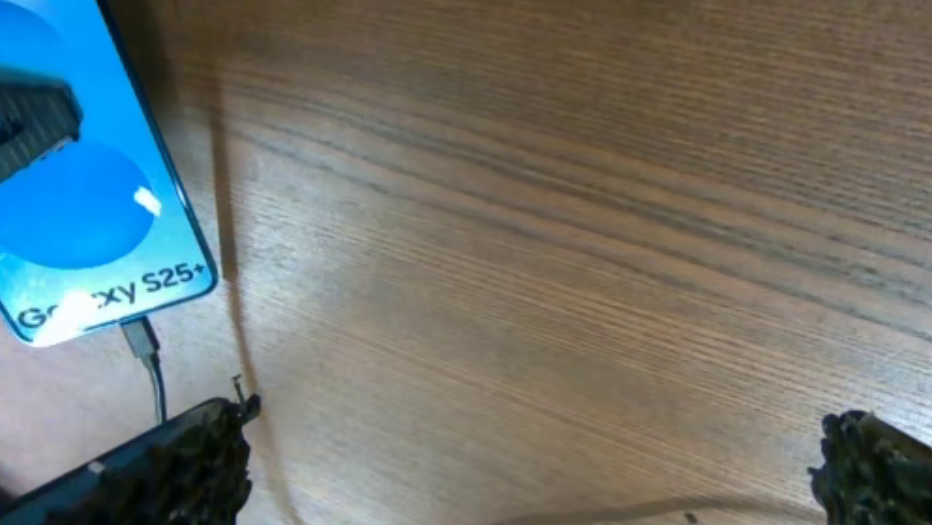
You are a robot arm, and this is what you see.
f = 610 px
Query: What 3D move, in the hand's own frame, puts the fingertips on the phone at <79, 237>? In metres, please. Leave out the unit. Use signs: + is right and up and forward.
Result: -0.183, -0.036, 0.141
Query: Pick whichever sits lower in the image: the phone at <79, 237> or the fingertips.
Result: the fingertips
